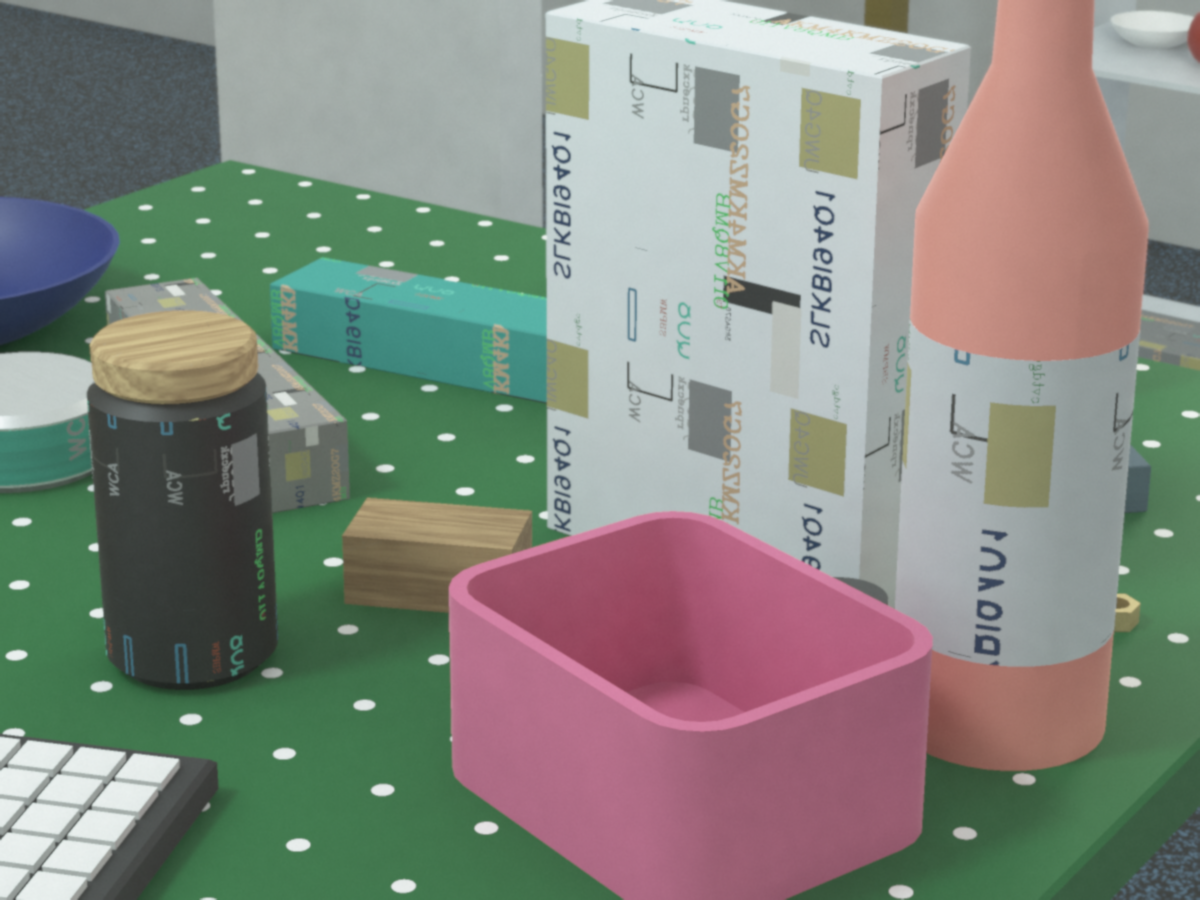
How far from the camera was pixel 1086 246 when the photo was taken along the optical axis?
0.84m

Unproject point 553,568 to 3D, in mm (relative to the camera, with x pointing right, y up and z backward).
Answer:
(-16, -41, -915)

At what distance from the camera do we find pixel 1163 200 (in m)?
3.90

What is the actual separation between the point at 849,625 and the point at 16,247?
2.103 feet

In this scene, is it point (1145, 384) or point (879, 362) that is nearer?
point (879, 362)

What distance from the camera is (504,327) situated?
1.22 metres

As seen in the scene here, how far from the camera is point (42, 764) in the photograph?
877 millimetres

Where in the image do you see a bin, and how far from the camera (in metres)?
(696, 659), 0.957 metres

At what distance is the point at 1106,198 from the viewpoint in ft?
2.77

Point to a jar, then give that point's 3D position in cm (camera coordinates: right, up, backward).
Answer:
[182,498], at (-14.6, -1.7, -92.7)

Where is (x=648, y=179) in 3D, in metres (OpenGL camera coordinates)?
(0.018, 0.102, -1.005)

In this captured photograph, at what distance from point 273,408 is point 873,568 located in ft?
0.90

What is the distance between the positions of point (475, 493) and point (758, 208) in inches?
8.56

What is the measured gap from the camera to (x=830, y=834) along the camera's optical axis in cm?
83.8

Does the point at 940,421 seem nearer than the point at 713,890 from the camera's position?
No

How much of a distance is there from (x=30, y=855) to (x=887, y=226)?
370 millimetres

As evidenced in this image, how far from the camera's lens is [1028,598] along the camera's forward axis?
88.5 cm

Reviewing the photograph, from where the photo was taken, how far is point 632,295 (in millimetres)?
1027

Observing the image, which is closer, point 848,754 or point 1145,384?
point 848,754
